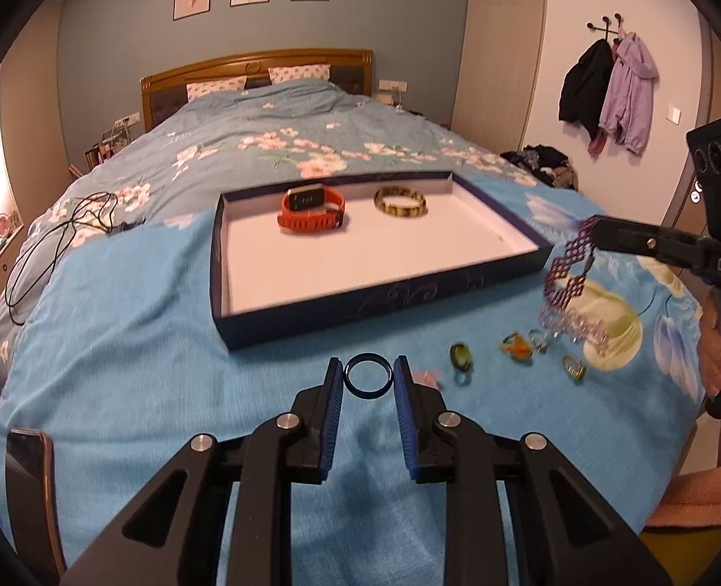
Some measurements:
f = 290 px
Input: What depth does the camera see point (503, 360) at?
Output: 0.176 metres
Input: Where along the depth axis is point (277, 460), counting from the camera?
Output: 0.061 metres
Input: Which would the camera see as farther away: point (168, 133) or the light-blue bedspread @ (130, 328)?
Output: point (168, 133)
Input: Which of point (236, 148) and point (473, 211) is the camera farther from?
Output: point (236, 148)
Input: distance camera point (489, 370)
Output: 0.171 metres
Input: From where this photo was taken, how far away is point (187, 113)?
Output: 1.237 metres
